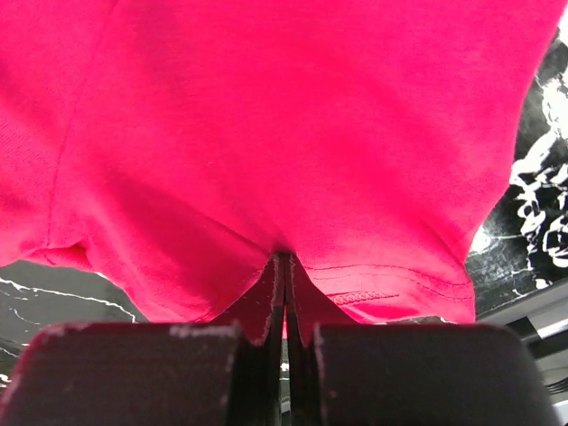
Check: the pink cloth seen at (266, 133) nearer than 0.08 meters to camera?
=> No.
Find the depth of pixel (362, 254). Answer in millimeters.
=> 142 millimeters.
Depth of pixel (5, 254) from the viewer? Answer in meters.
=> 0.13 meters.
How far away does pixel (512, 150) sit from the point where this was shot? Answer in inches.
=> 5 inches.
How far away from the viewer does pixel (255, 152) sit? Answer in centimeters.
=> 12 centimeters.
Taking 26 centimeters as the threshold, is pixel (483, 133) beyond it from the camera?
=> No.
